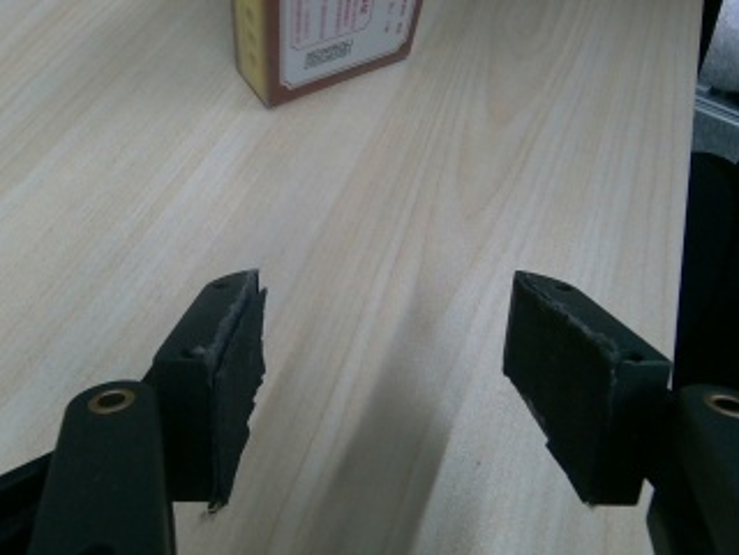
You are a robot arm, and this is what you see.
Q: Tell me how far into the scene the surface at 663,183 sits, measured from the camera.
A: Estimated at 17.5 cm.
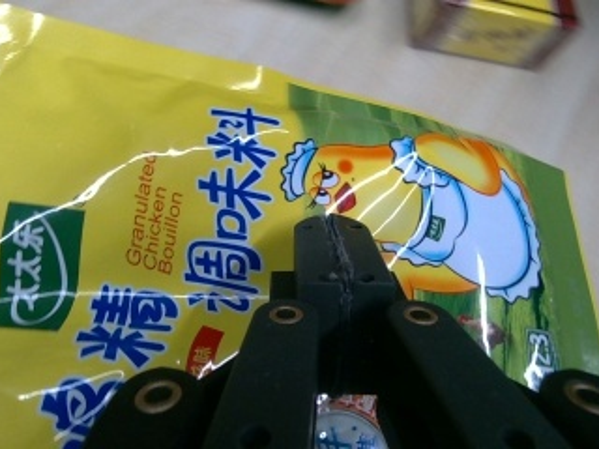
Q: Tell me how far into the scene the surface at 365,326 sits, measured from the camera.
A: Estimated at 7.5 cm.
